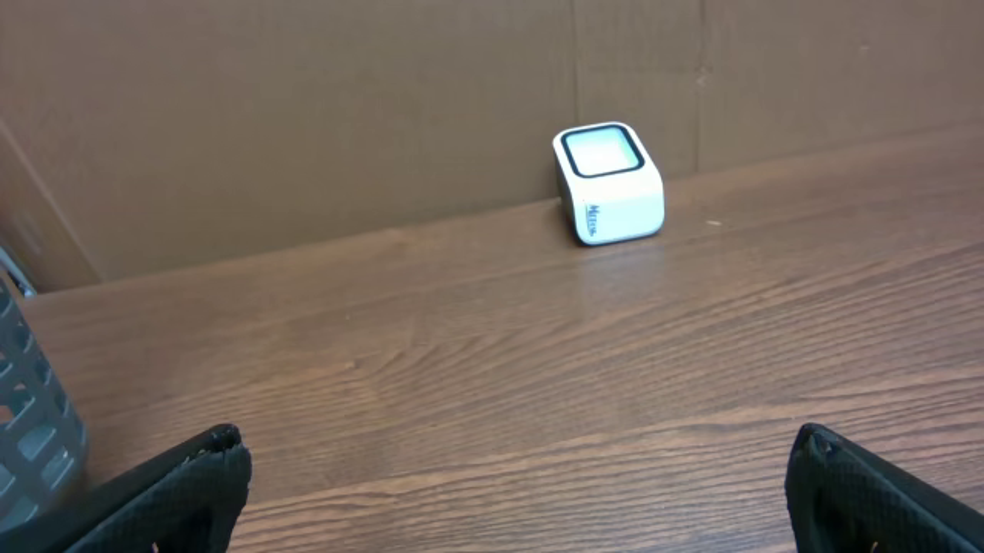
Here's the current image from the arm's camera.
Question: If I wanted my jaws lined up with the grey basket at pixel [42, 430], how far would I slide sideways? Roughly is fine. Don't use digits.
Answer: left by two hundred forty millimetres

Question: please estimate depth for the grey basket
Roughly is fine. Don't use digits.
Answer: two hundred sixty-three millimetres

